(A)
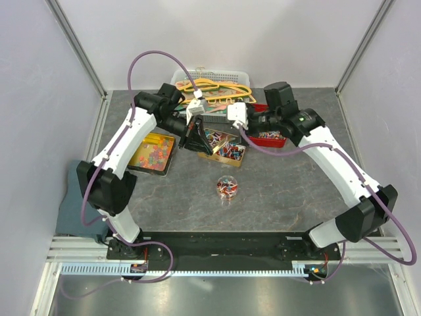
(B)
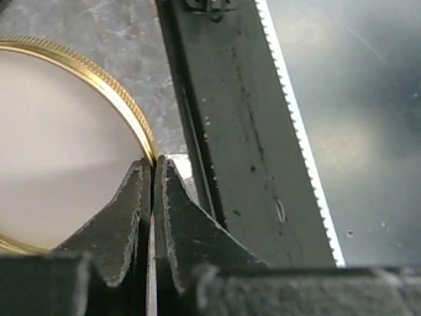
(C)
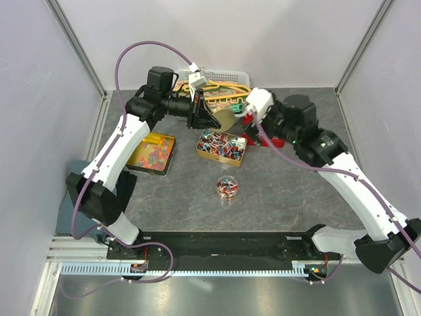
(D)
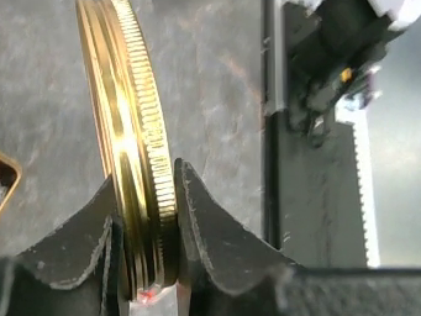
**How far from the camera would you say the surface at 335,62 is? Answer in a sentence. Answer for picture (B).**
The camera is 613 millimetres from the surface at 335,62.

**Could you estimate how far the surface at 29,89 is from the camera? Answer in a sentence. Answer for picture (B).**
Its depth is about 139 millimetres.

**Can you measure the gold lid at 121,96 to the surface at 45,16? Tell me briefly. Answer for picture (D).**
Somewhere around 467 millimetres.

